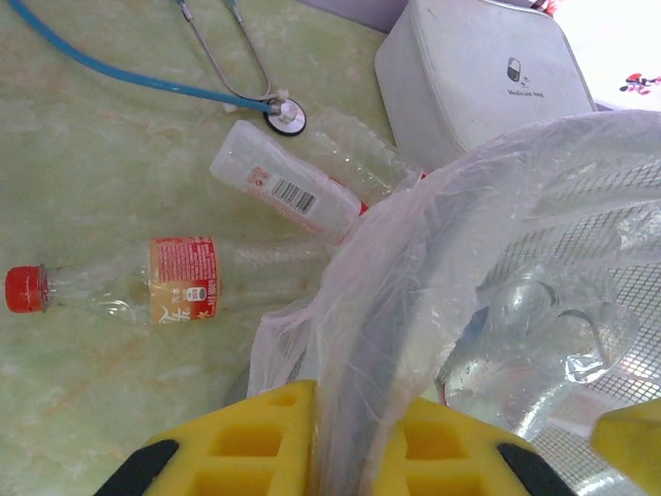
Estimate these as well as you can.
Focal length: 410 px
**How far into the scene is the desk seen at [93, 186], counting from the camera?**
0.329 metres

**How far into the scene is point [81, 183], counting from the camera?**
0.326 metres

**How far into the scene is point [210, 299], counting from the camera?**
0.292 metres

**How far into the scene is point [207, 370], counting from the camera?**
0.318 metres

**How far into the scene is point [551, 134], counting from the camera?**
0.091 metres

**How far into the scene is point [474, 265], counting from the camera?**
0.078 metres

**What is the distance between the camera and point [303, 276]?**
0.376 metres

